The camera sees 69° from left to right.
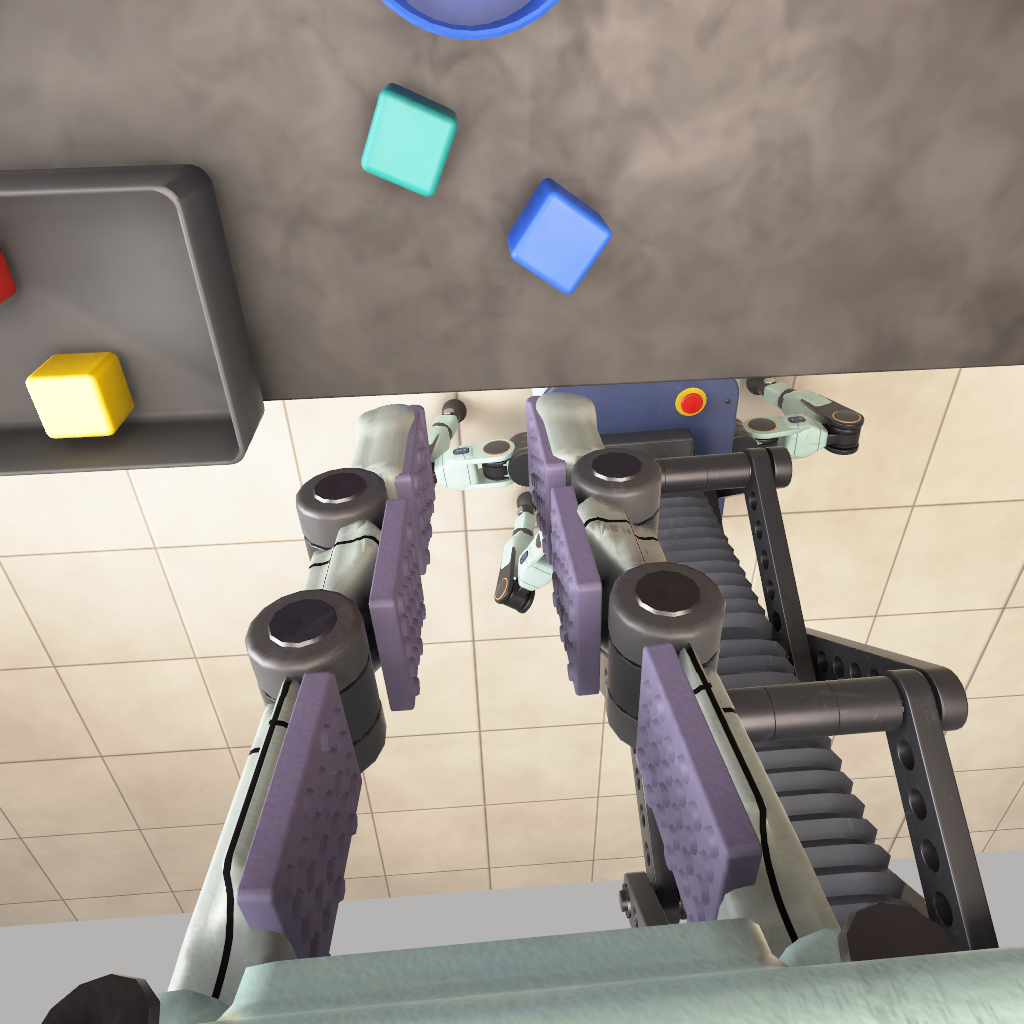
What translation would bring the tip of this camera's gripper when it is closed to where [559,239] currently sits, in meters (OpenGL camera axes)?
(0.029, 0.129, -0.219)

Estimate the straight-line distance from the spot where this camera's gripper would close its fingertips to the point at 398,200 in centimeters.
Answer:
29.1

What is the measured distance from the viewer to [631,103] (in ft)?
1.19

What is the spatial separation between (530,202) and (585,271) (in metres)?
0.05

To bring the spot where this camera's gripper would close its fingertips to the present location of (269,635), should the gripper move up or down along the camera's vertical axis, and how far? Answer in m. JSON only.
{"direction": "down", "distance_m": 0.019}

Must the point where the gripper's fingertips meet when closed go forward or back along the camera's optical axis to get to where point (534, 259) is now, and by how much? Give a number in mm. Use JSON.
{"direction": "forward", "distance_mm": 224}

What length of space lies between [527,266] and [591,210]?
0.149 feet

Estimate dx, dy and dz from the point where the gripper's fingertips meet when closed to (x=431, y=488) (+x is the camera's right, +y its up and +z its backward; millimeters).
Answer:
(-11, 2, -11)

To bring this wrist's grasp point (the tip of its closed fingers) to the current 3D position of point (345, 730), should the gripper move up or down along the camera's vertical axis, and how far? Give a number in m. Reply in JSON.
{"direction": "down", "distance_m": 0.031}

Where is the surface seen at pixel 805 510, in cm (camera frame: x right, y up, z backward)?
(64.6, 0.3, -163.7)

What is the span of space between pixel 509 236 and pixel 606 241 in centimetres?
5.3

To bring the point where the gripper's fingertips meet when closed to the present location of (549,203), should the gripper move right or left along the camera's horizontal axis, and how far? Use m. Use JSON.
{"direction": "right", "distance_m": 0.023}

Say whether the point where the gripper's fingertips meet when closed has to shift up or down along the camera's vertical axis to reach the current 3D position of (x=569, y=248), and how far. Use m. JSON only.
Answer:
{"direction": "up", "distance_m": 0.125}

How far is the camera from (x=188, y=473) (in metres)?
1.48

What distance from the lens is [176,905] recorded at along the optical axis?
7.741ft

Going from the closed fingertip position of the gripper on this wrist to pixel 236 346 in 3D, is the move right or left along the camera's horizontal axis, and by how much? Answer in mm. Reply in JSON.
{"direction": "left", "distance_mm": 138}

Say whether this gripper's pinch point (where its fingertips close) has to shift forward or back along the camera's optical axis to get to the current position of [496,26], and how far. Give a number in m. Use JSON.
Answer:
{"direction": "forward", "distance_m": 0.149}

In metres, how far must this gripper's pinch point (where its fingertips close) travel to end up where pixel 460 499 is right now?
1.43

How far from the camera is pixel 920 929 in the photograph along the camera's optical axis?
0.05 meters

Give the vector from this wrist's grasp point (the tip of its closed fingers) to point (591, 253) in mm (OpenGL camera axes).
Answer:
(45, 123, -224)
